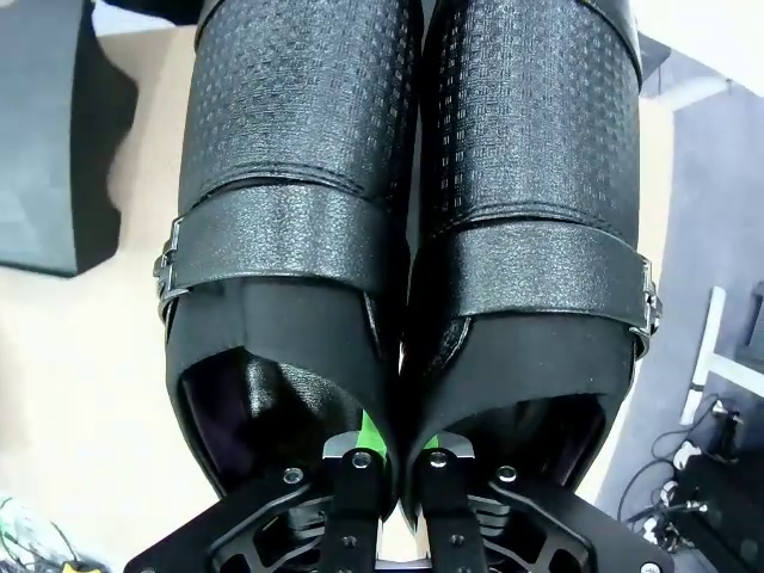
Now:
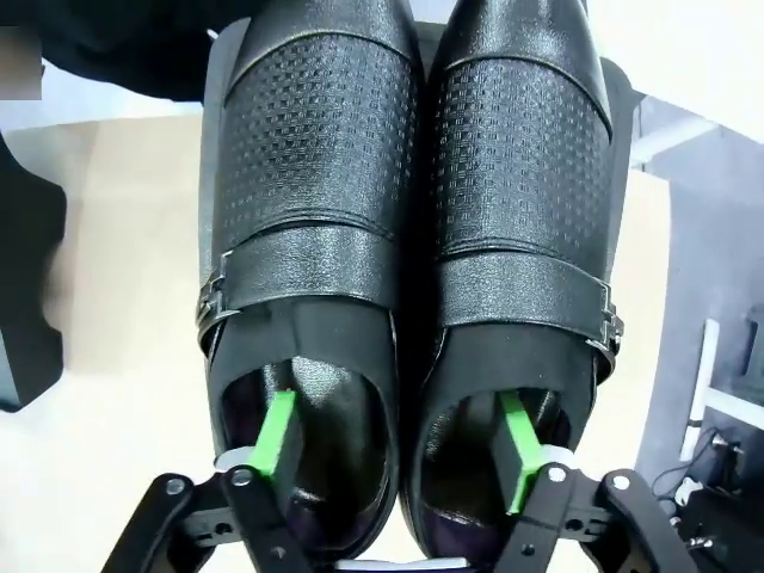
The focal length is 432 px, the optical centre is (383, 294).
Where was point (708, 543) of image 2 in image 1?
[703, 508]
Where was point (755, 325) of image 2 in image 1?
[760, 298]
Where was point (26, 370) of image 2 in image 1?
[87, 242]
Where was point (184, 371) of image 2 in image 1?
hidden
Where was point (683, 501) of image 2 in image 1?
[681, 465]
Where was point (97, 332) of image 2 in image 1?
[158, 210]
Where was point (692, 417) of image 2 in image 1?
[695, 381]
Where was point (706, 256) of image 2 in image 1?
[715, 225]
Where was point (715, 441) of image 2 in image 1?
[715, 408]
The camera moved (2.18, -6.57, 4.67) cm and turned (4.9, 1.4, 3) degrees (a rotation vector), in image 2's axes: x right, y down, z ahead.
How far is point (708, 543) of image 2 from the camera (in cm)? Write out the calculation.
Same point in image 1: (703, 508)
Lens distortion: too large to triangulate
Estimated depth ~ 90.9 cm
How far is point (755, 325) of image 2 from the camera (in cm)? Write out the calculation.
Same point in image 1: (760, 298)
Lens distortion: too large to triangulate
Estimated depth ~ 115.5 cm
